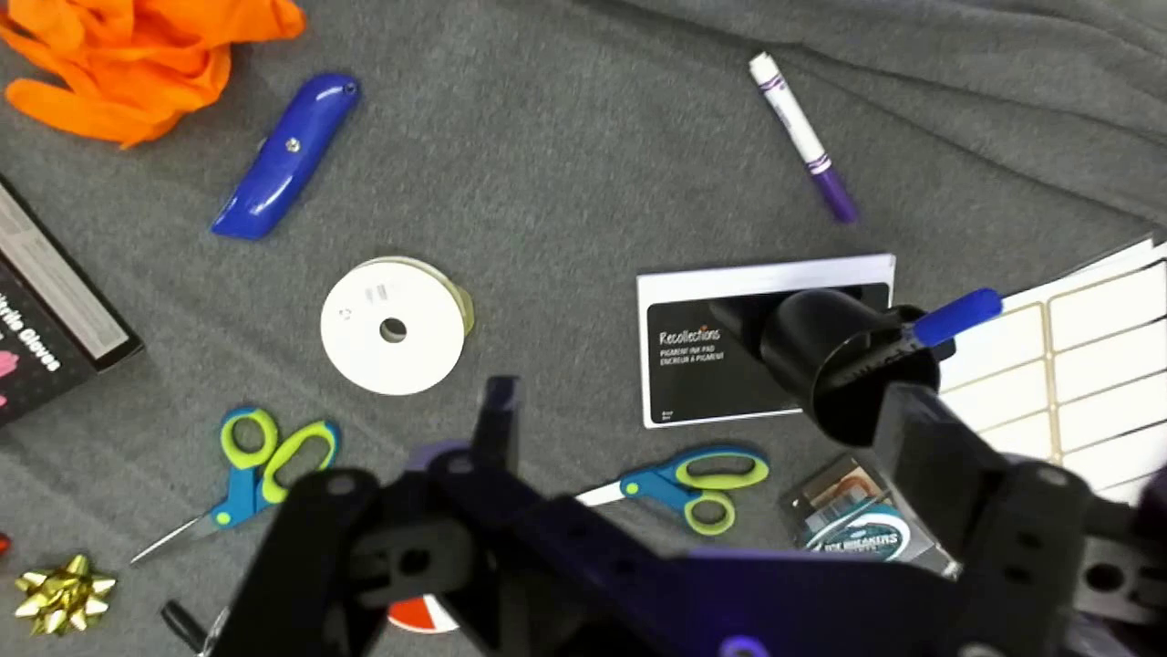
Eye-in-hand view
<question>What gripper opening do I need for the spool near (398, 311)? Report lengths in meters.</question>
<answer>Roughly 0.100 meters.</answer>
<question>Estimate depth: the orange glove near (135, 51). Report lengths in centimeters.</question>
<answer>Approximately 38.3 centimeters.</answer>
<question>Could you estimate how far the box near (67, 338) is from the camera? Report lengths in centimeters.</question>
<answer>Its depth is about 42.4 centimeters.</answer>
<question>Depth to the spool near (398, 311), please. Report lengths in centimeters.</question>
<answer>Around 47.5 centimeters.</answer>
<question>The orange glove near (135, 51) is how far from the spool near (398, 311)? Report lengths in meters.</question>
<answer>Somewhere around 0.213 meters.</answer>
